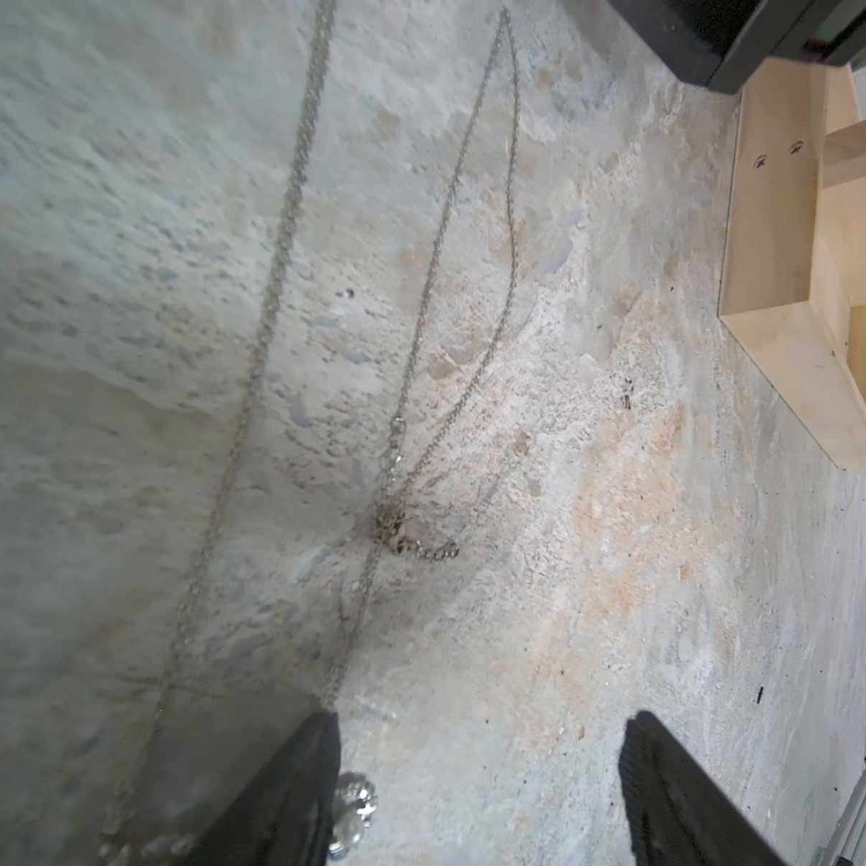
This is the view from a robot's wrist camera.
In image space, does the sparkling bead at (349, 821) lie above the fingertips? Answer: No.
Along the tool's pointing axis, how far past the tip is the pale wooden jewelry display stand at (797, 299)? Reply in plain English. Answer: Close to 16.3 centimetres.
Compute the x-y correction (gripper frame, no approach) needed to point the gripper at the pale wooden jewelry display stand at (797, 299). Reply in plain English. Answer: Go 14.4 centimetres right and 4.8 centimetres up.
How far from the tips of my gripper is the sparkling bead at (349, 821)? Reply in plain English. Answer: Close to 3.6 centimetres.
